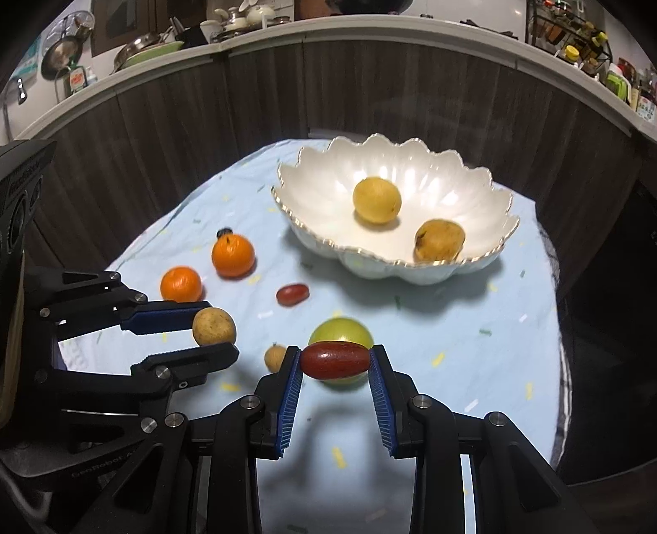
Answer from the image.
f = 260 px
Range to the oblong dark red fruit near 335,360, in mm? 108 millimetres
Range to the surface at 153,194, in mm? 736 millimetres
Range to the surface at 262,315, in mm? 225 millimetres
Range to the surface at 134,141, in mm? 582 millimetres
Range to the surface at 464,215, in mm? 301 millimetres
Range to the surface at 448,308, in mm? 222 millimetres
